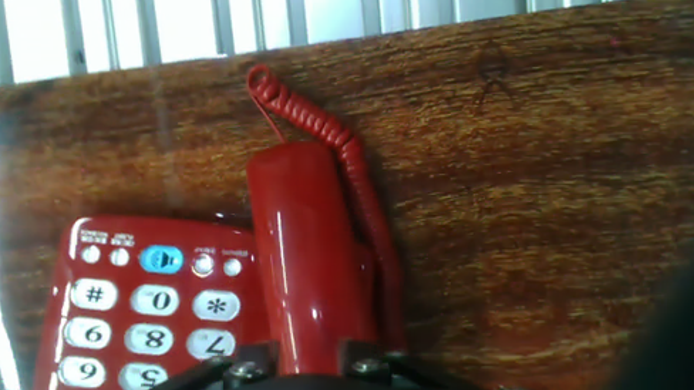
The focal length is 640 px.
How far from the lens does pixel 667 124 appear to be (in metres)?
0.349

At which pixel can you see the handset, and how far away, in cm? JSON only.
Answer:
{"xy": [307, 244], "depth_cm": 30.8}

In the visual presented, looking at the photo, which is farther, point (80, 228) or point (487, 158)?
point (487, 158)

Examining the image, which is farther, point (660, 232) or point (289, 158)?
point (660, 232)

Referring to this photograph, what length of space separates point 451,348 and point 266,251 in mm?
121

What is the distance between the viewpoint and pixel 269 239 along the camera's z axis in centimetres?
31.0

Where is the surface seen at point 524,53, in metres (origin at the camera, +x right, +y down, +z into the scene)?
(0.094, -0.075, 0.343)

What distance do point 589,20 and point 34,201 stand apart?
0.311 m

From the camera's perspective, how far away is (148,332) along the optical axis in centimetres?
31.2

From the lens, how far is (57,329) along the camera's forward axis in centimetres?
31.4

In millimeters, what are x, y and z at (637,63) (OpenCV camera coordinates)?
(153, -70, 345)

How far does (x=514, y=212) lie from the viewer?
1.152 ft

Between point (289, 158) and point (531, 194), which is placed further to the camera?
point (531, 194)

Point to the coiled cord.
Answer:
(313, 123)

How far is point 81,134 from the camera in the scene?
339mm

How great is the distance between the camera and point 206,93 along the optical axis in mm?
339

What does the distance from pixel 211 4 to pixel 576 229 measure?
23.0 cm

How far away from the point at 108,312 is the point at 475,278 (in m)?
0.191

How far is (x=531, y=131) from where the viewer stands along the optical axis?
347 mm

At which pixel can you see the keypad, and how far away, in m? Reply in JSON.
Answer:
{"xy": [144, 308], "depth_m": 0.313}
